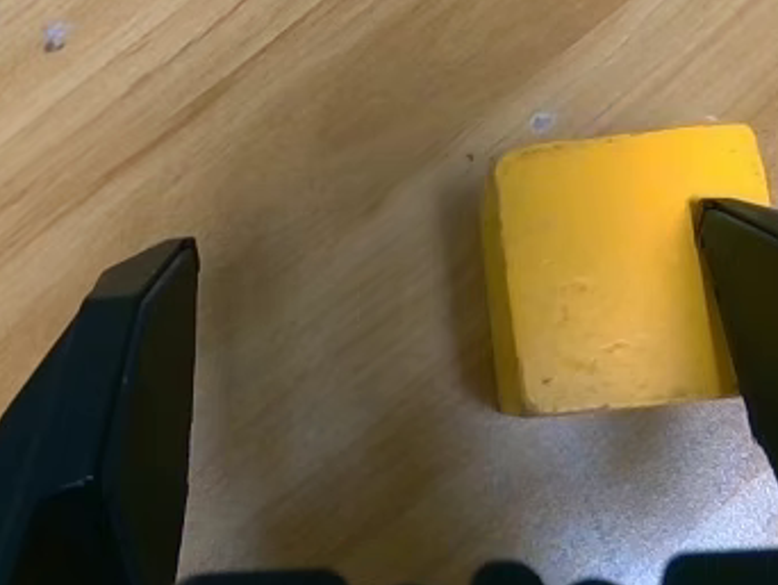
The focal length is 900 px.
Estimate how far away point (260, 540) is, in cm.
16.3
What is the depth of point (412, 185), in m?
0.177
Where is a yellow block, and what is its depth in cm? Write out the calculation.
Pixel: (613, 272)
Edges: (617, 134), (642, 406)
Size in the image = √((642 − 617)² + (406 − 134)²) = 273 px
Physical size ≈ 3.9 cm
Depth = focal length × physical size / size in the image = 900 × 3.9 / 273 = 12.9 cm
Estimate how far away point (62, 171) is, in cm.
18.4
